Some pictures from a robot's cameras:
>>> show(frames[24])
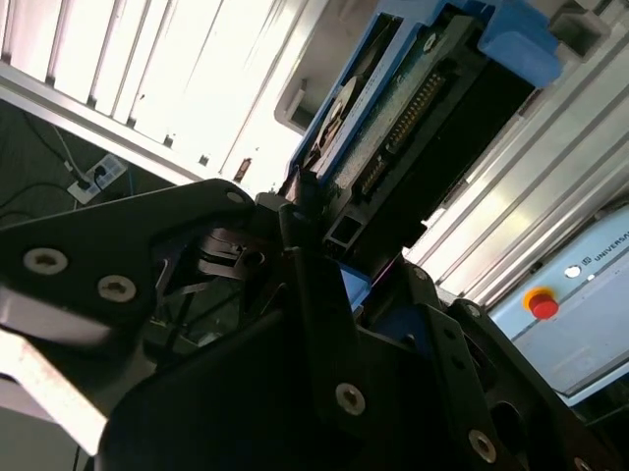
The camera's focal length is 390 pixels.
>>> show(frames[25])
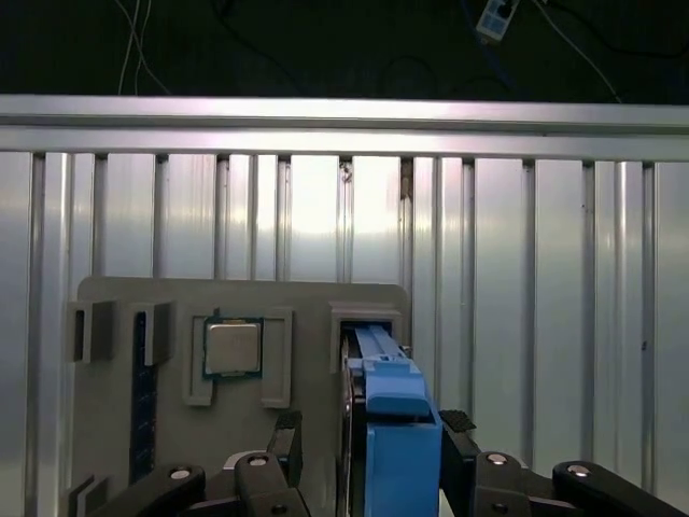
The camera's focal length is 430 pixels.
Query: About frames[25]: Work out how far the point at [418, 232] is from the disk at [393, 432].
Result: 0.179m
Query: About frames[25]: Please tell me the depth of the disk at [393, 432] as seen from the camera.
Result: 0.117m
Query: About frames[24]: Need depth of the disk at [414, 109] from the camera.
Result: 0.102m
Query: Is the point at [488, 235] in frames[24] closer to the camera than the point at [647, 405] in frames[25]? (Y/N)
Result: N
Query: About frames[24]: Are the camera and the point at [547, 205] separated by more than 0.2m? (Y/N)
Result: Y
